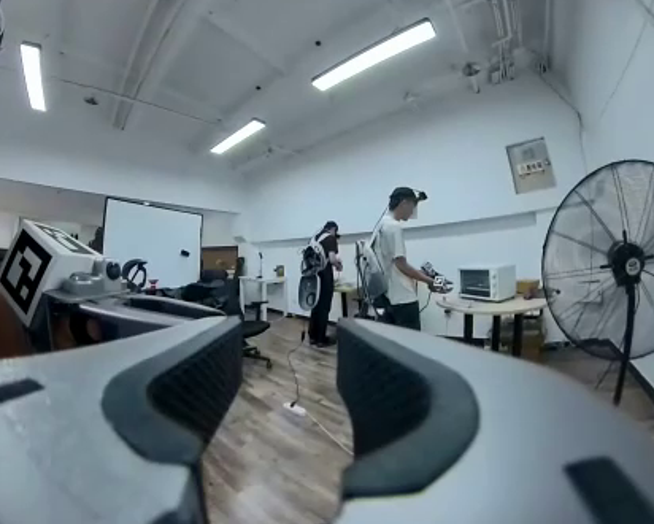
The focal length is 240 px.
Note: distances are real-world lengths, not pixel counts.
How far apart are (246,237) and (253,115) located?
283.2 centimetres

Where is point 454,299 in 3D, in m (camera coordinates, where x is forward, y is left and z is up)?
(2.041, -1.101, -0.349)

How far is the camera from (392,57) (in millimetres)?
2183

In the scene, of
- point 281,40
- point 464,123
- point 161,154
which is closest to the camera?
point 281,40

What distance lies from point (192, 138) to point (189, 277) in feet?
9.76

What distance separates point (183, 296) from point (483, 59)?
3803mm

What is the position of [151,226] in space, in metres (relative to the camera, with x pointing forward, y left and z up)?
(2.062, 1.799, 0.299)

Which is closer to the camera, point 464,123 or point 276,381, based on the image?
point 276,381

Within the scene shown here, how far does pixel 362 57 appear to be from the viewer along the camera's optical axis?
162.4 centimetres

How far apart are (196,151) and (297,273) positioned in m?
3.30

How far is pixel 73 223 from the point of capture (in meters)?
2.70

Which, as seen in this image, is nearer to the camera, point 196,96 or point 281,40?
point 281,40

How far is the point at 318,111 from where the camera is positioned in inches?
127.71

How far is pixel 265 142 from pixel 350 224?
2.27 m

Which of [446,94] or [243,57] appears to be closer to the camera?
[243,57]

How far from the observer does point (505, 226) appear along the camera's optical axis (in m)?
2.57

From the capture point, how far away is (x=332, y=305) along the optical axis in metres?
4.05

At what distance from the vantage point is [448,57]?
82.46 inches

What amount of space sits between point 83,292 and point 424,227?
342.2cm

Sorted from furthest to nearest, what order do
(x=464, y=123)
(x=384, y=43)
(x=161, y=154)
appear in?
(x=161, y=154), (x=464, y=123), (x=384, y=43)

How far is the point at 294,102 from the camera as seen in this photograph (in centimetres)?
299.5

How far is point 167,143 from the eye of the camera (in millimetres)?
3620

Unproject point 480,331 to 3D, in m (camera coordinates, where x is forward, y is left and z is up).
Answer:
(2.796, -1.859, -0.894)
